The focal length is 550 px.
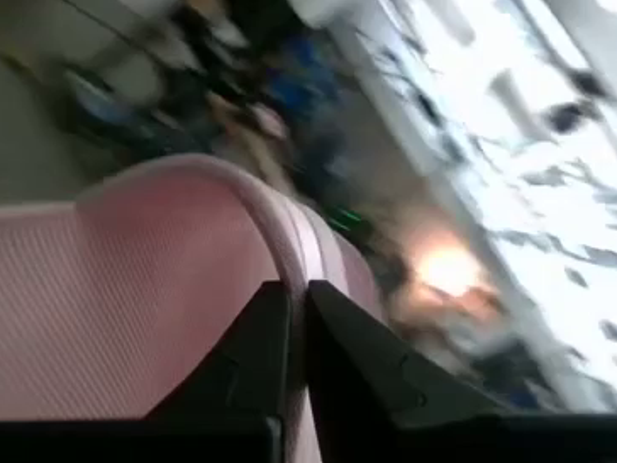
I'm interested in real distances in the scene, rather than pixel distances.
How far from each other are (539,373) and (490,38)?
261.0cm

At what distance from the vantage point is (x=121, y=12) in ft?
14.46

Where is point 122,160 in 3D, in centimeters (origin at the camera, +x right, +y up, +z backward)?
(-123.6, 47.2, -353.5)

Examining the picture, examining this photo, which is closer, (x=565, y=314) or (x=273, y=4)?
(x=273, y=4)

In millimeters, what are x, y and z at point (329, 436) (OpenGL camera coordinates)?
(3, -30, -83)

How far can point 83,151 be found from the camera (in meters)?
3.34

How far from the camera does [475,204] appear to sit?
4696 millimetres

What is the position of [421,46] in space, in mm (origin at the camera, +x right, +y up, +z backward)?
(901, 1503, -4543)

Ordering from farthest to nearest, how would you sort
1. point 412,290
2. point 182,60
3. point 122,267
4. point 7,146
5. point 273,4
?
1. point 412,290
2. point 182,60
3. point 273,4
4. point 7,146
5. point 122,267

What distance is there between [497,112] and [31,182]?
3542mm

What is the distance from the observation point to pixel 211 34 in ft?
11.26

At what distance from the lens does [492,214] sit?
4.69m

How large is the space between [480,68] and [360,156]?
1.20 meters

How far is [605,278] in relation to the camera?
441.0cm

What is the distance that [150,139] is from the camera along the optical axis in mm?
3494

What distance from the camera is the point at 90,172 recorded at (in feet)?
10.80

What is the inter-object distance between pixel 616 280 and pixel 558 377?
2.813 ft

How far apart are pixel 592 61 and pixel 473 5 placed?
107.8 centimetres

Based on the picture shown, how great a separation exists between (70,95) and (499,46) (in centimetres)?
313.4

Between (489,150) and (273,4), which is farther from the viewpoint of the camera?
(489,150)

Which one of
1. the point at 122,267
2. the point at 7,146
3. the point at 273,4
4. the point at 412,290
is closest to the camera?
the point at 122,267

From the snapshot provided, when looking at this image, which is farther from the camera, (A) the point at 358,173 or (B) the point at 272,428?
(A) the point at 358,173

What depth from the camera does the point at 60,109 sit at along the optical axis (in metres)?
3.30
